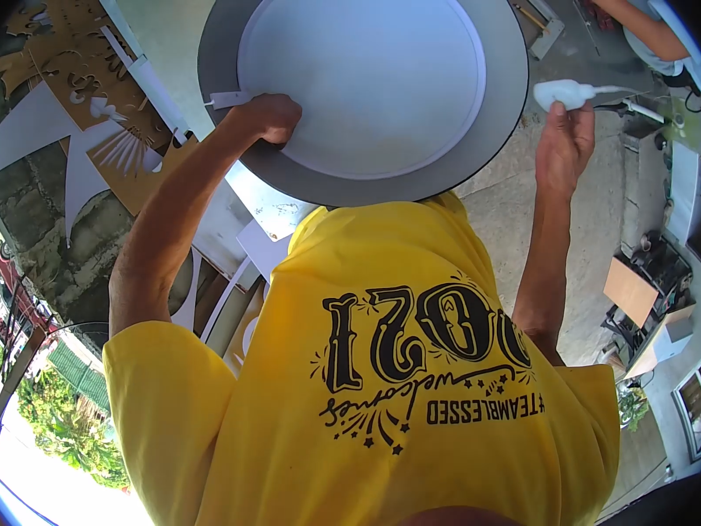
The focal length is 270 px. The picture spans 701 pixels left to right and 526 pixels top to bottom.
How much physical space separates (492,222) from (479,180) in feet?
0.923

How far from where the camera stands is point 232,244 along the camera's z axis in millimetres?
1158

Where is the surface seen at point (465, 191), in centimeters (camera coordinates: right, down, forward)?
(60.4, -36.9, 128.2)

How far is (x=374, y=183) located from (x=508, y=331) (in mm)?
340

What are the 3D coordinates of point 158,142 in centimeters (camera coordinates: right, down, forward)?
(-93.8, -59.5, 97.3)

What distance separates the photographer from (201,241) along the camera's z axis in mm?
1122

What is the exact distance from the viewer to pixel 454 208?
396mm

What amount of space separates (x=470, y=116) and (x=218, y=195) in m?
1.108

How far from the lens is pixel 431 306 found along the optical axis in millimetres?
233

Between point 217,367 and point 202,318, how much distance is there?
957 millimetres

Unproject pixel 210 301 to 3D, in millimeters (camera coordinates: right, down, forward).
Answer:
(-602, 168, 1038)

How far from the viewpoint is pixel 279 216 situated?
538 mm

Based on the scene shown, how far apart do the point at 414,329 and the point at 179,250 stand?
0.236 metres

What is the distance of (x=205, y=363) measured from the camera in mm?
186

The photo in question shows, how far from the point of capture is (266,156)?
0.415 m

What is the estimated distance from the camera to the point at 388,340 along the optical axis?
207 mm

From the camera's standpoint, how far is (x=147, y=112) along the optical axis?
0.932m
